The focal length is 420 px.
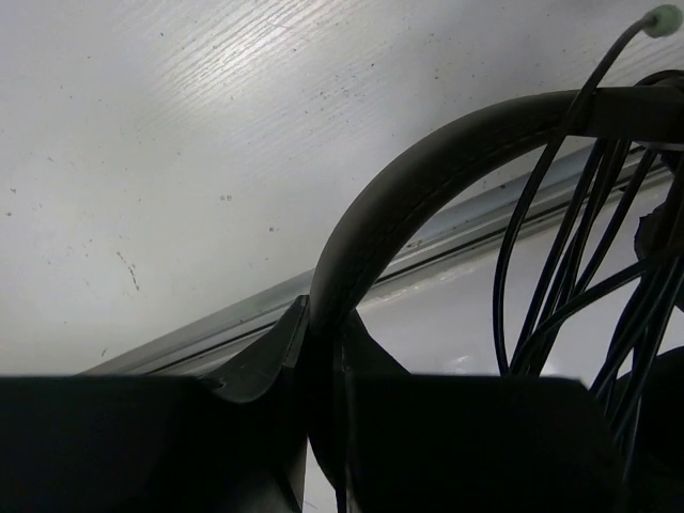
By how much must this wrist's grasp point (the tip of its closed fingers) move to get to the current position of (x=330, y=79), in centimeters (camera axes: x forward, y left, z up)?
(10.3, 0.1, 12.6)

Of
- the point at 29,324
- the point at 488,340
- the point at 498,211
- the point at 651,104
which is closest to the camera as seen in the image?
the point at 651,104

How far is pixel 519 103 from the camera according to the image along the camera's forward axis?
94 millimetres

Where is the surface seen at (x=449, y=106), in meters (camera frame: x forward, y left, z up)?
(0.254, -0.065, 0.094)

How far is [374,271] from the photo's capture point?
10.0 centimetres

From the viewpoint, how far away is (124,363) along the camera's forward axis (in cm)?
44.9

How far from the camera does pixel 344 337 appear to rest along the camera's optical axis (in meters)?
0.10

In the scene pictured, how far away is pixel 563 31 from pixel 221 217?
24.9cm

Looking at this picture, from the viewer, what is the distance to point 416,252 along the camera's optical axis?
0.32 meters

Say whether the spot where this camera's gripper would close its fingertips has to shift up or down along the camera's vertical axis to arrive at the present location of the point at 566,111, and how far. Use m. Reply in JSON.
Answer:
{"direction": "up", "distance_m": 0.049}

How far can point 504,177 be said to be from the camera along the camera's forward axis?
0.909ft

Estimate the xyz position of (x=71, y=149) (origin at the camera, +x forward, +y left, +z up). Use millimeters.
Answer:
(298, 194, 80)

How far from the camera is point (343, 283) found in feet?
0.33

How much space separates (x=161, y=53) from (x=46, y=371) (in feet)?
1.26

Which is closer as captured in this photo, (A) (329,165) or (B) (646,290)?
(B) (646,290)

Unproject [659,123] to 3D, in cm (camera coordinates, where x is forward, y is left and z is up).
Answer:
(9.1, -7.0, 3.0)

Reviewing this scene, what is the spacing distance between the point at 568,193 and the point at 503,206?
4.2 centimetres

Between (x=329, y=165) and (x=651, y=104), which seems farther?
(x=329, y=165)

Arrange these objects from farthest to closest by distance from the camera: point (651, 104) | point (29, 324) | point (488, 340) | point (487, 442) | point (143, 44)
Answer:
point (29, 324)
point (488, 340)
point (143, 44)
point (651, 104)
point (487, 442)

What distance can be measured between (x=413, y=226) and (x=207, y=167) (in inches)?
9.23

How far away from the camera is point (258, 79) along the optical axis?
0.844ft

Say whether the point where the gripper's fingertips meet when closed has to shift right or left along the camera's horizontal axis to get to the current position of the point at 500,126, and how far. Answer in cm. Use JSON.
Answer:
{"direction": "right", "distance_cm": 4.1}

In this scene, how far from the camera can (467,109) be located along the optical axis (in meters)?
0.25

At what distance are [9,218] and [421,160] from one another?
0.38m

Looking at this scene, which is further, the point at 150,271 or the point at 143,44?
the point at 150,271

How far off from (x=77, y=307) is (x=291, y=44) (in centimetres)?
31.5

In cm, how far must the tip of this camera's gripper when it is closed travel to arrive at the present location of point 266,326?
25.2
